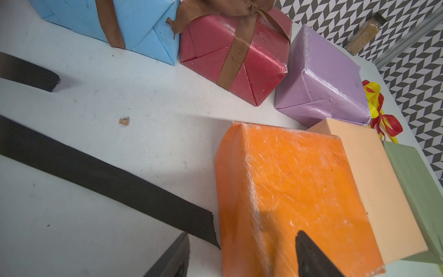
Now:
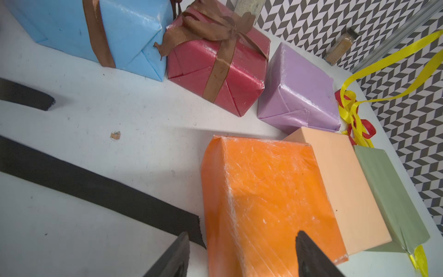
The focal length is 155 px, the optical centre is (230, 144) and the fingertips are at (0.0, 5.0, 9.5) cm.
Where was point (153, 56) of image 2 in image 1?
[165, 35]
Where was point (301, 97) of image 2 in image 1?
[327, 84]
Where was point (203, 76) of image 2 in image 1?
[219, 58]
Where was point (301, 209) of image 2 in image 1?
[332, 211]
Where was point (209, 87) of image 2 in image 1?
[225, 71]
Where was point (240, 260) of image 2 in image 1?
[265, 270]
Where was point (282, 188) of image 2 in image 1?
[310, 185]
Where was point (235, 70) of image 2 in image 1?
[256, 51]
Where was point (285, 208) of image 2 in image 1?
[314, 209]
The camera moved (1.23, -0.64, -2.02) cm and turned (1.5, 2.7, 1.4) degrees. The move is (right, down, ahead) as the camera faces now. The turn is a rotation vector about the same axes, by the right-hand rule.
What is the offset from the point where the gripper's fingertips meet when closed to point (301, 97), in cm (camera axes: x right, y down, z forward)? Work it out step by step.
Same point in image 1: (327, 84)
Lens distortion: small
Corrected for the turn = (327, 84) rotated by (-1.5, -2.7, -1.4) degrees = (315, 88)
Parallax in x = 315 − 301 = 14 px
Pixels from centre = 315 − 230 = 85 px
Depth = (focal length × move right − pixels from centre × move ahead) ÷ parallax = (155 × 1.23 − 85 × (-2.02)) ÷ 14 = (190.65 − (-171.7)) ÷ 14 = 362.35 ÷ 14 = 25.9 cm
Right of the camera ≈ 11.8 cm
Down from the camera ≈ -7.5 cm
Offset = (right, down, depth) − fingertips = (11.8, -7.5, 25.9) − (0.0, 5.0, 9.5) = (11.8, -12.5, 16.4) cm
Between the fingers? no
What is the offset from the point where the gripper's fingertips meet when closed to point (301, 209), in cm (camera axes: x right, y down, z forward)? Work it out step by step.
Same point in image 1: (332, 211)
Lens distortion: small
Corrected for the turn = (332, 211) rotated by (-1.5, -2.7, -1.4) degrees = (325, 211)
Parallax in x = 325 − 301 = 24 px
Pixels from centre = 325 − 230 = 95 px
Depth = (focal length × move right − pixels from centre × move ahead) ÷ parallax = (155 × 1.23 − 95 × (-2.02)) ÷ 24 = (190.65 − (-191.9)) ÷ 24 = 382.55 ÷ 24 = 15.9 cm
Right of the camera ≈ 7.3 cm
Down from the camera ≈ 6.2 cm
Offset = (right, down, depth) − fingertips = (7.3, 6.2, 15.9) − (0.0, 5.0, 9.5) = (7.3, 1.2, 6.4) cm
Between the fingers? no
